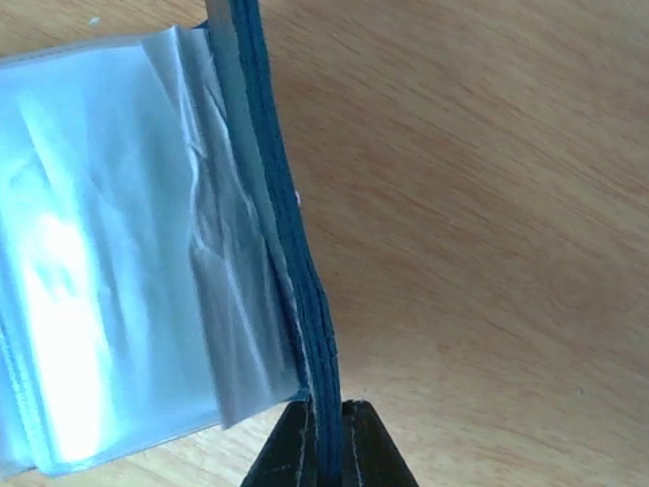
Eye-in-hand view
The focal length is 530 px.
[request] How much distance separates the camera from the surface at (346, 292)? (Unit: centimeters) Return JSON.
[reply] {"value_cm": 15.3}
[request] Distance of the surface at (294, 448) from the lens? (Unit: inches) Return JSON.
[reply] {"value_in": 2.9}
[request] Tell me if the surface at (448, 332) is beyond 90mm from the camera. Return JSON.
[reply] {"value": true}
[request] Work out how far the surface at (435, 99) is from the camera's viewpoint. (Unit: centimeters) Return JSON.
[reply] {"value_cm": 15.1}
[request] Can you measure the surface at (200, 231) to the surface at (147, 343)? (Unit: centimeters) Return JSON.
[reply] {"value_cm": 2.8}
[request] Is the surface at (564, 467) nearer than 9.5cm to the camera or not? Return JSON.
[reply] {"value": false}
